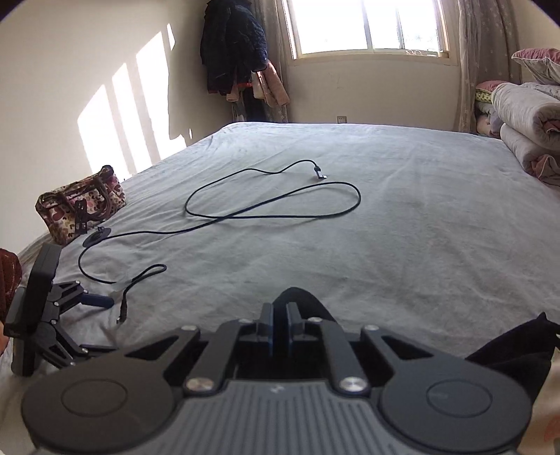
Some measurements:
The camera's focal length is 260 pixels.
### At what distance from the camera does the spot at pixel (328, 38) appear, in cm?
Roughly 172.2 centimeters from the viewpoint.

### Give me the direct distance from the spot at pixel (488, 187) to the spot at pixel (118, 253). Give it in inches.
About 32.0 inches, straight-line.

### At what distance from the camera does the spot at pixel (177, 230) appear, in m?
The depth is 0.472 meters.

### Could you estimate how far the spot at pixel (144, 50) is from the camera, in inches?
49.8 inches from the camera.

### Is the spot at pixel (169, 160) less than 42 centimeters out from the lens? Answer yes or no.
No.

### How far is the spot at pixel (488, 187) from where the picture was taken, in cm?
Close to 45.0 centimeters.

